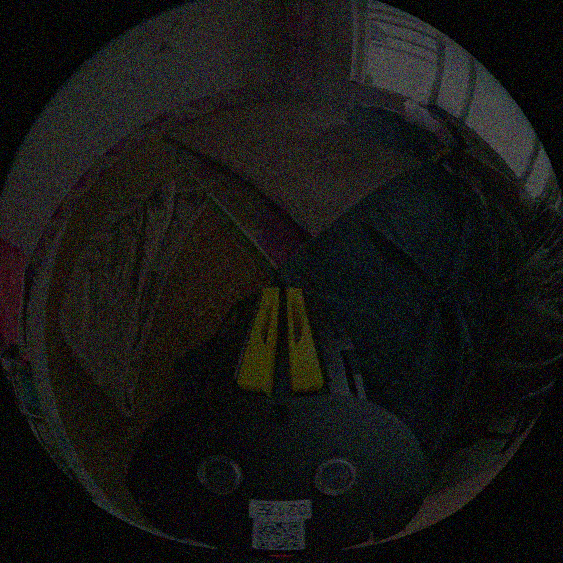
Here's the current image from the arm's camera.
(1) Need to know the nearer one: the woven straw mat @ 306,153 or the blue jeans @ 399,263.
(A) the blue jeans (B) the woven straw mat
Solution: (A)
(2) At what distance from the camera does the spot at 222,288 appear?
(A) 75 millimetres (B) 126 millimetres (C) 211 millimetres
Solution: (C)
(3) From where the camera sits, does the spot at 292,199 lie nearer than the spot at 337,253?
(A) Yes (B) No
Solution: (B)
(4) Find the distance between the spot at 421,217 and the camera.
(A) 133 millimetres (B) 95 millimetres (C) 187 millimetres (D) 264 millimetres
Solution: (D)
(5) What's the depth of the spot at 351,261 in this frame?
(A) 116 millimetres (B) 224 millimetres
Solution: (B)
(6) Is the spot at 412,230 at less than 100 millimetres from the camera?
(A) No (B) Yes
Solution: (A)
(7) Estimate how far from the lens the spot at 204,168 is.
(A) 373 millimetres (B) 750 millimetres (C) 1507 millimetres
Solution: (A)
